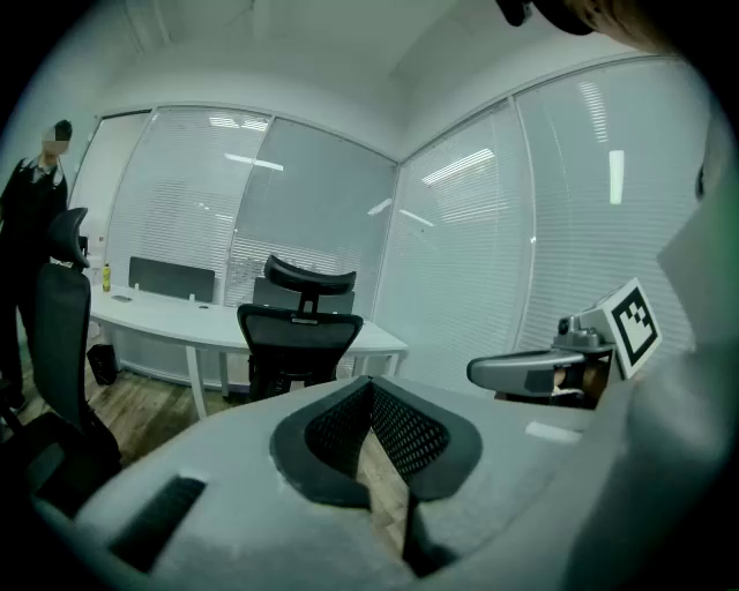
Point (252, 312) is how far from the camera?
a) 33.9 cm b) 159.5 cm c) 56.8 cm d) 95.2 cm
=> c
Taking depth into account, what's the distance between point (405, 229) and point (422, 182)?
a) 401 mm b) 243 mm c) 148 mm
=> a
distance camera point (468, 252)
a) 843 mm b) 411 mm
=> a
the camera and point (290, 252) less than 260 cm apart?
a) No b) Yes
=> b
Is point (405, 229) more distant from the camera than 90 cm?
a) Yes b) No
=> a
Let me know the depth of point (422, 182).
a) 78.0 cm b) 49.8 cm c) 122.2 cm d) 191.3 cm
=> c
